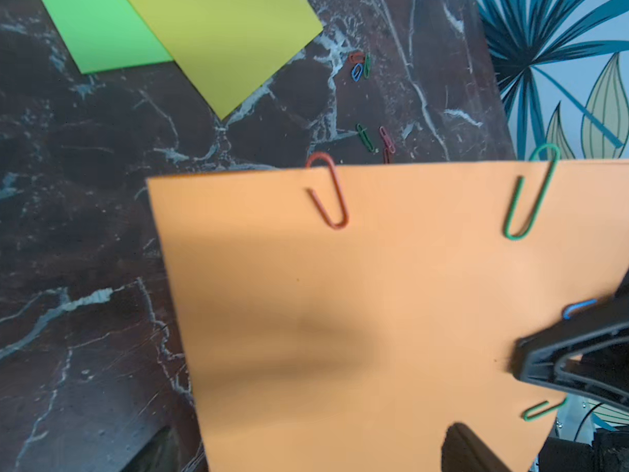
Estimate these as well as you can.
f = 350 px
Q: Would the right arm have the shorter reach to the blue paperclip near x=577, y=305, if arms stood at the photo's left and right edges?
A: Yes
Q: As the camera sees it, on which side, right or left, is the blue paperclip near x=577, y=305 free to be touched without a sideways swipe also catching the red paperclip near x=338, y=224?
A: Right
